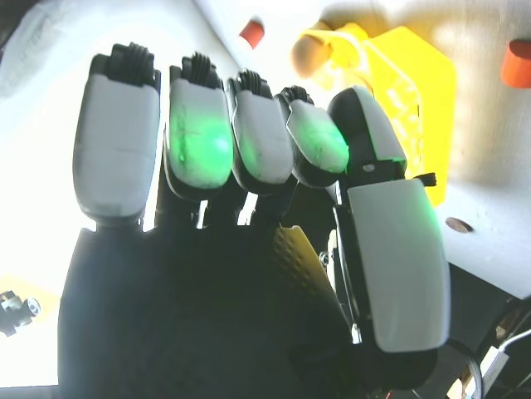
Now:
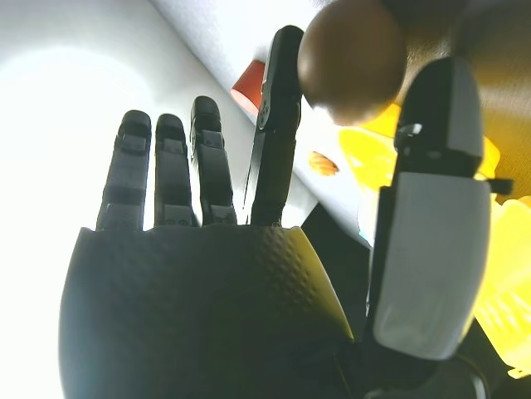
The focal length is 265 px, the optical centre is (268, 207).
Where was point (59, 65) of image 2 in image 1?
[135, 39]
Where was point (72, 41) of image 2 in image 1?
[144, 25]
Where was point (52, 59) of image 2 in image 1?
[131, 35]
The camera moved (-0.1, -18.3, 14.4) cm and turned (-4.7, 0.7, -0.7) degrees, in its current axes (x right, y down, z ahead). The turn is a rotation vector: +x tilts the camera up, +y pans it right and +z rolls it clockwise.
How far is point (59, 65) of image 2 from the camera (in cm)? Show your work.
In image 1: (135, 39)
Lens distortion: too large to triangulate
Depth by eye ≈ 29.2 cm
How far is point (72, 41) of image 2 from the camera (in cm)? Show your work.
In image 1: (144, 25)
Lens distortion: too large to triangulate
Depth by eye ≈ 29.3 cm
